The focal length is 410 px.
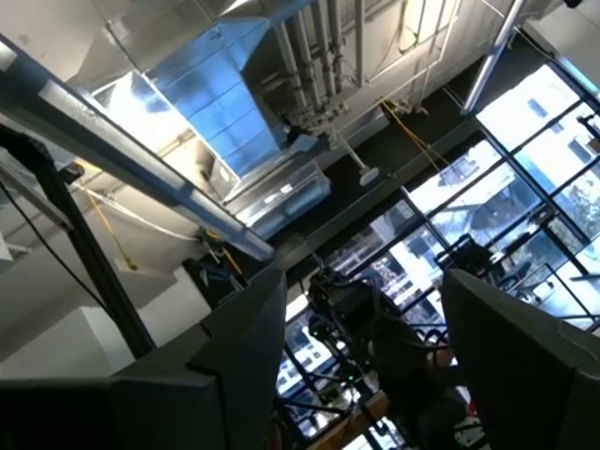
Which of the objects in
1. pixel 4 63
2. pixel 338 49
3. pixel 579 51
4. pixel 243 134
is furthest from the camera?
pixel 579 51

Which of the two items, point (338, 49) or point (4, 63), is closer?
point (4, 63)

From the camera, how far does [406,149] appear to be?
4717mm

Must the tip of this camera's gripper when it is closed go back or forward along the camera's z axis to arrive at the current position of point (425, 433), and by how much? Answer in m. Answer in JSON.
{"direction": "forward", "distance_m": 0.391}

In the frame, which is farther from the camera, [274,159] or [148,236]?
[148,236]

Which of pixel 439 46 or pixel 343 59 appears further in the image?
pixel 439 46

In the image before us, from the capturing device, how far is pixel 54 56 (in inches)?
83.46

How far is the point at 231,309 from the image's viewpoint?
0.08m

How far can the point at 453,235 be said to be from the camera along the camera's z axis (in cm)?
432.8

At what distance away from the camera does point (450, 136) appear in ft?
14.91

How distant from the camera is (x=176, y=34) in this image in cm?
208.2

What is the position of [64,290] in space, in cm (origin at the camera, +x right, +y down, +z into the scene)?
(-232.0, 64.9, 424.1)

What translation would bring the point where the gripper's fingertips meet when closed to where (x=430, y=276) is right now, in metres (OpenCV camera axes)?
(1.395, 0.542, 4.218)

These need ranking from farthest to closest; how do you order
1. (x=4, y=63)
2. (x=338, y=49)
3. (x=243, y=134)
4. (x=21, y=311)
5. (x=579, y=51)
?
(x=21, y=311) → (x=579, y=51) → (x=338, y=49) → (x=243, y=134) → (x=4, y=63)

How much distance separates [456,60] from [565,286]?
276.6cm

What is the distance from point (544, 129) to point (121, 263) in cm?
462.1

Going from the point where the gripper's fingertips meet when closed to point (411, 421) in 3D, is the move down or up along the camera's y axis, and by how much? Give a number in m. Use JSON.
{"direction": "down", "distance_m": 0.242}

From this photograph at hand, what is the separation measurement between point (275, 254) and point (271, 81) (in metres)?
2.32

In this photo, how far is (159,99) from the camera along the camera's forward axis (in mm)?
2309

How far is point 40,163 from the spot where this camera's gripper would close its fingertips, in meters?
0.97

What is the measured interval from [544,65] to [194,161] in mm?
3817

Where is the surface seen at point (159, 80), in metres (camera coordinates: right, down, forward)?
(-0.717, -0.742, 2.160)

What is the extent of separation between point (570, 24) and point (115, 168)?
426.1 cm

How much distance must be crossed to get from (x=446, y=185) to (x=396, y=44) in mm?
1599

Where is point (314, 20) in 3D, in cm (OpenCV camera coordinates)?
(10.7, -146.8, 292.6)

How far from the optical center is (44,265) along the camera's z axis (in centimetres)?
371.6

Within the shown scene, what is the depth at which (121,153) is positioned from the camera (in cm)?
193.0
